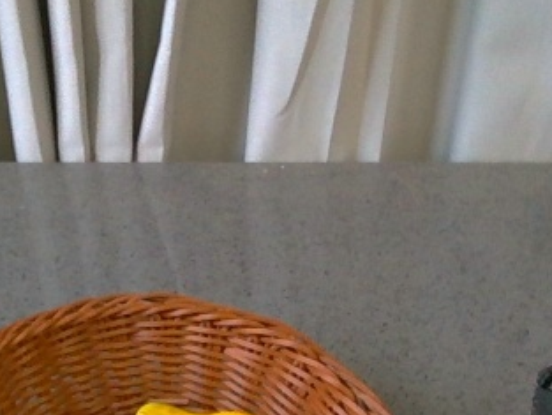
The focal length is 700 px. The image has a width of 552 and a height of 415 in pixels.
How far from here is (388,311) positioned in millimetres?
487

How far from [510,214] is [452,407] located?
236mm

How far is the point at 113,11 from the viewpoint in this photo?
569 mm

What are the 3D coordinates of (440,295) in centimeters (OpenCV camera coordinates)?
(11.3, 6.2, 50.6)

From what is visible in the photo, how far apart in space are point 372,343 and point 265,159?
0.248m

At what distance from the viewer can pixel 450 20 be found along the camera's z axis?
0.617 meters

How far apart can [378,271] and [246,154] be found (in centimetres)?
19.9

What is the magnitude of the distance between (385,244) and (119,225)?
0.695 ft

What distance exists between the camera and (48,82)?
0.622 meters

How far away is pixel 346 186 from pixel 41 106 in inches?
11.17

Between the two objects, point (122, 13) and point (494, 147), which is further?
point (494, 147)

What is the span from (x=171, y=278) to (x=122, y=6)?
0.231 m

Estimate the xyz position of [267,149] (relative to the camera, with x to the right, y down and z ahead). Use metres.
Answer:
(-0.009, -0.053, 0.649)

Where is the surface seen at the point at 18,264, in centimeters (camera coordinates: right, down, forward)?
(-19.4, 4.3, 51.1)

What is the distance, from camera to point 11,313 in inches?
18.13

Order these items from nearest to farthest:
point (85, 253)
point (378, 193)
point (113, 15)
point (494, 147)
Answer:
point (85, 253) < point (113, 15) < point (378, 193) < point (494, 147)

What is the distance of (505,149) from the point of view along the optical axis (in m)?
0.668

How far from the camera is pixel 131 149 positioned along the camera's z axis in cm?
65.4

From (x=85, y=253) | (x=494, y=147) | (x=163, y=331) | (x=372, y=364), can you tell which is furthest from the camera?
(x=494, y=147)

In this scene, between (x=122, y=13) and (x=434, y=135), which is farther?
(x=434, y=135)

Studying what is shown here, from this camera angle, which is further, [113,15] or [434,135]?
[434,135]

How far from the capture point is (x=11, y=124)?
0.638 metres

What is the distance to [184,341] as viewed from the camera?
37.0 centimetres
